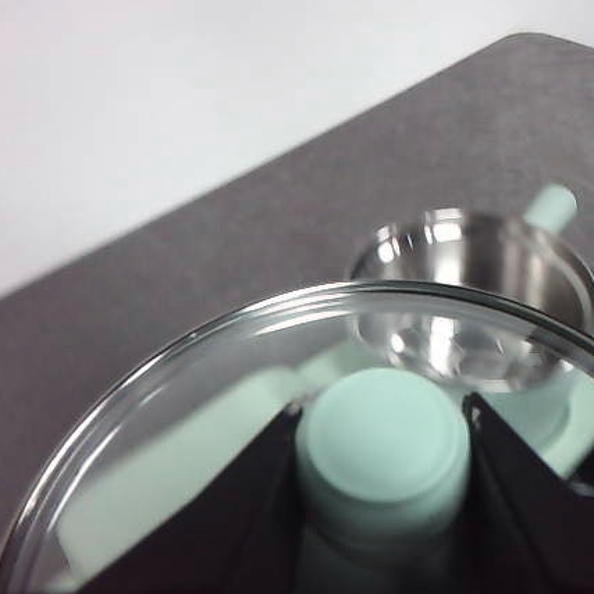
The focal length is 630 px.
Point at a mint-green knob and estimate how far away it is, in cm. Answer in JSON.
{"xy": [383, 437], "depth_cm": 10.6}
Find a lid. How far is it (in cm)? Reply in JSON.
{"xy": [201, 426], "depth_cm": 17.5}
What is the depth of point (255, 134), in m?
0.74
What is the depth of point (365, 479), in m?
0.10
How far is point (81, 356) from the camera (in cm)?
54.8
